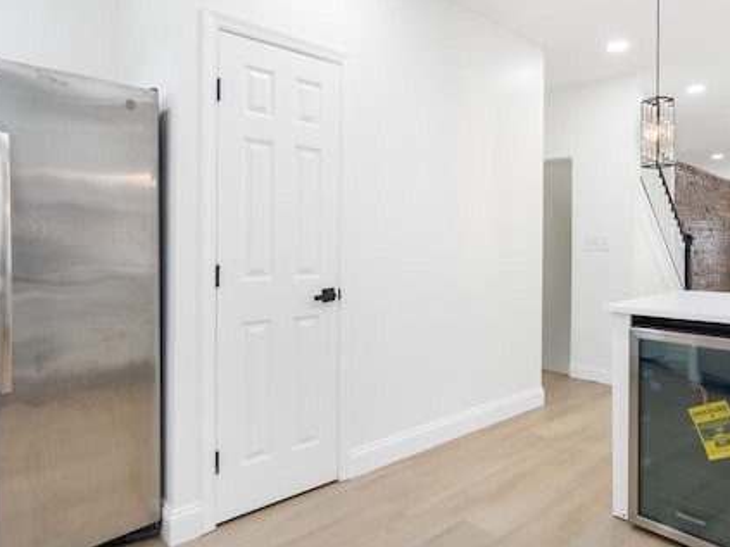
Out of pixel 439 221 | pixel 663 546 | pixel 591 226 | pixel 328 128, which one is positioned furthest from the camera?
pixel 591 226

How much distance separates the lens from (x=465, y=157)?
3.30 m

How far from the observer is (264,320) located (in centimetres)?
241

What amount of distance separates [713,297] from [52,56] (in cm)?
348

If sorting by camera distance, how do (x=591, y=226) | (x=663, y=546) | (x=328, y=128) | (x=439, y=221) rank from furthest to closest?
(x=591, y=226)
(x=439, y=221)
(x=328, y=128)
(x=663, y=546)

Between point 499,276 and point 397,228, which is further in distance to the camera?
point 499,276

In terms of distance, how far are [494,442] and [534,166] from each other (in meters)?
2.03

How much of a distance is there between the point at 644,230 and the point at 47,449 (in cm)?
470

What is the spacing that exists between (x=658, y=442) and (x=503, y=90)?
8.19ft

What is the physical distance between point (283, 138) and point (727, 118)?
249 inches

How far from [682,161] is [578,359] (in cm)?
654

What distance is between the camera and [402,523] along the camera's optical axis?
7.51 ft

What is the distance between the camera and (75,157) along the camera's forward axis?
198 cm

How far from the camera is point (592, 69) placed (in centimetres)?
432

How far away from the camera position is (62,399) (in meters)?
1.98

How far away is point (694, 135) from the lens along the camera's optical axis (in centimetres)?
704

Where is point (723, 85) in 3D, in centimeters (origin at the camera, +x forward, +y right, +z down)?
(483, 366, -192)

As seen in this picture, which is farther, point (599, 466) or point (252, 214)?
point (599, 466)

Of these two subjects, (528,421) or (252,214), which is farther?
(528,421)

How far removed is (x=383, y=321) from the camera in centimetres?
289

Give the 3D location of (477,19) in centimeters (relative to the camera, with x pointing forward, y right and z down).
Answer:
(333, 77, -173)

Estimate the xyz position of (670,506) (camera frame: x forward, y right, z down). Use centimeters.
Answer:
(207, 128, 97)

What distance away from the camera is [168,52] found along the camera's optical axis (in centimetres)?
221
